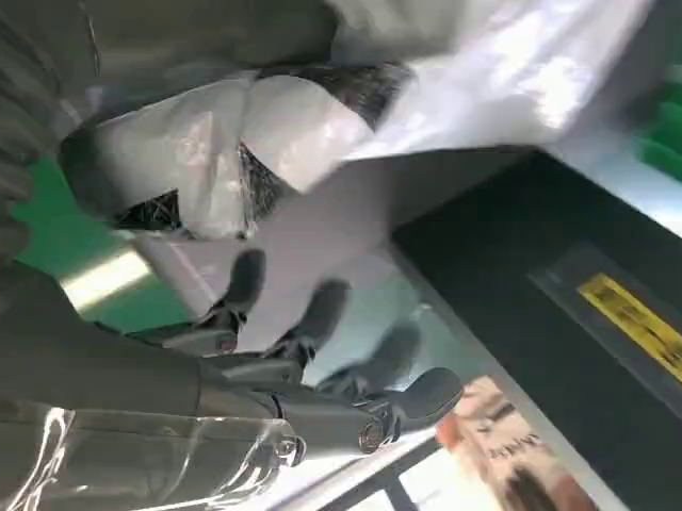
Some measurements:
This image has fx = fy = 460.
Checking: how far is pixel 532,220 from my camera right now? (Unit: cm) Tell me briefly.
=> The picture puts pixel 532,220 at a depth of 32.5 cm.
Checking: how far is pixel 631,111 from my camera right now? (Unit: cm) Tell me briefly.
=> The picture puts pixel 631,111 at a depth of 39.7 cm.
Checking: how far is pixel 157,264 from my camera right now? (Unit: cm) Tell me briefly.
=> The picture puts pixel 157,264 at a depth of 27.1 cm.
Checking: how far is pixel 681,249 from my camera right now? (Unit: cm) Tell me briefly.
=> The picture puts pixel 681,249 at a depth of 28.0 cm.
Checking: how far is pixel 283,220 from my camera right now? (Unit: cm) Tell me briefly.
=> The picture puts pixel 283,220 at a depth of 29.4 cm.
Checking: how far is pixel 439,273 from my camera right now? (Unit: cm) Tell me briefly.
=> The picture puts pixel 439,273 at a depth of 31.8 cm.
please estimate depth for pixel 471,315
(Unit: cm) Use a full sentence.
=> From the viewpoint of this photo, pixel 471,315 is 29.1 cm away.
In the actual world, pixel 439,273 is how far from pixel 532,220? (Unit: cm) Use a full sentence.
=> The direct distance between pixel 439,273 and pixel 532,220 works out to 7.7 cm.
